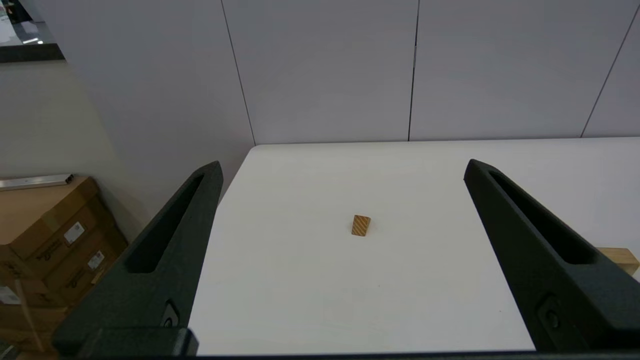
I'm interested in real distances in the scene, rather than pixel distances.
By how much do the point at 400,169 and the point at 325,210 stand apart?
20.4 cm

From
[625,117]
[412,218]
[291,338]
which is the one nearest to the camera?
[291,338]

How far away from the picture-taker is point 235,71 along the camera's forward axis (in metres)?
0.741

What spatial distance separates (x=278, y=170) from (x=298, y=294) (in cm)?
34.1

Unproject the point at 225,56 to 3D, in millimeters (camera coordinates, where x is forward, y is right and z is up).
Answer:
(721, -222, 288)

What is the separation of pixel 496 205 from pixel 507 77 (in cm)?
72.2

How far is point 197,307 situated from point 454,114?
0.666 metres

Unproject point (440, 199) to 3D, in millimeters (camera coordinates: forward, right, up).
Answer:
(618, 222, -29)

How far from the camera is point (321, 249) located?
540mm

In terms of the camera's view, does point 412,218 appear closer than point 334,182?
Yes

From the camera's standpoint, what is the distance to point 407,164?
0.720m

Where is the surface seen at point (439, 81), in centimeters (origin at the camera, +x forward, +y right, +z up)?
(71.4, 25.6, 22.8)

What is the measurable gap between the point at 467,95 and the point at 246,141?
55.4 centimetres

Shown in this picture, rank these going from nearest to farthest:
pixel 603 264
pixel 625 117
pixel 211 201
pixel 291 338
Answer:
pixel 603 264
pixel 211 201
pixel 291 338
pixel 625 117

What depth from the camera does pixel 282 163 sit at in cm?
76.9

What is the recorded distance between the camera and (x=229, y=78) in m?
0.754

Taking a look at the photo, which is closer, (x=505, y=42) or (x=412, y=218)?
(x=412, y=218)

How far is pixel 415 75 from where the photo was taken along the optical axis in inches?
27.94

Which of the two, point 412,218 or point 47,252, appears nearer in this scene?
point 412,218

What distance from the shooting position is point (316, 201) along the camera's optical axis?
0.644 m

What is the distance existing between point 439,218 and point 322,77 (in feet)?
1.317

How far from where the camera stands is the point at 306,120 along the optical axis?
0.803m

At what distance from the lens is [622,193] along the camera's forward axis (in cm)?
58.7
